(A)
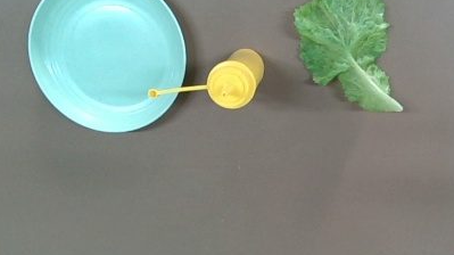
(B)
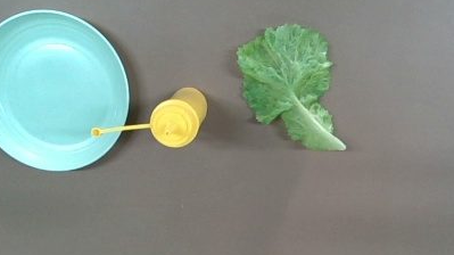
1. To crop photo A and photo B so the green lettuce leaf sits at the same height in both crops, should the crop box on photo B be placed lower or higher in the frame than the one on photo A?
lower
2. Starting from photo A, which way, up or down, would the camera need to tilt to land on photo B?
up
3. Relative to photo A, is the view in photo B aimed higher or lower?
higher
